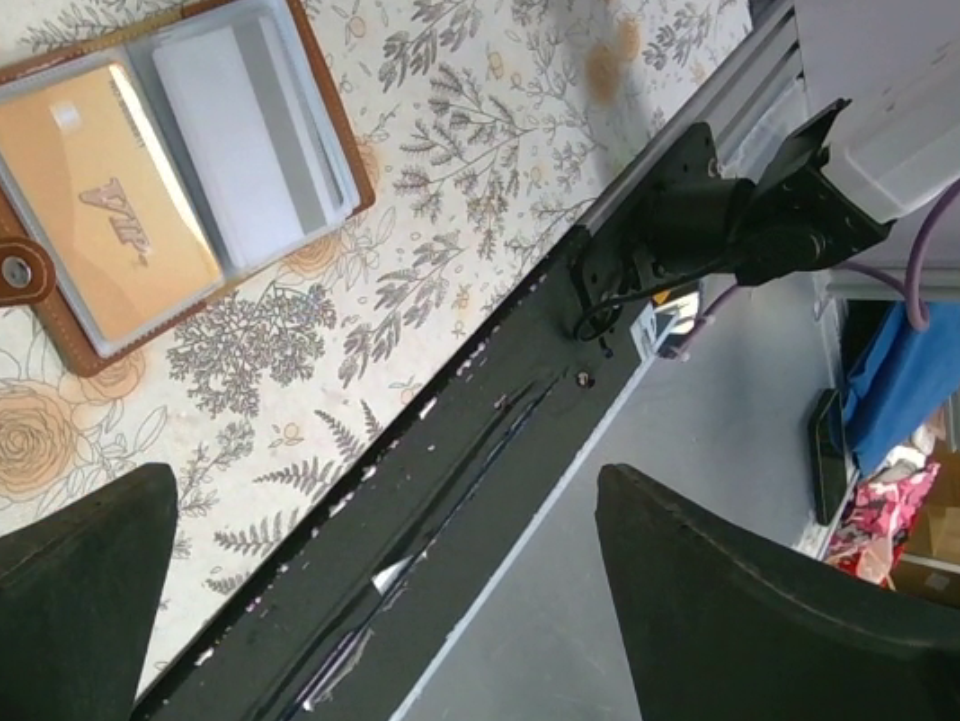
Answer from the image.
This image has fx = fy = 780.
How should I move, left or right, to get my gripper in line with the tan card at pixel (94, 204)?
Left.
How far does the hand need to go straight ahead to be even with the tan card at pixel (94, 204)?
About 0.136 meters.
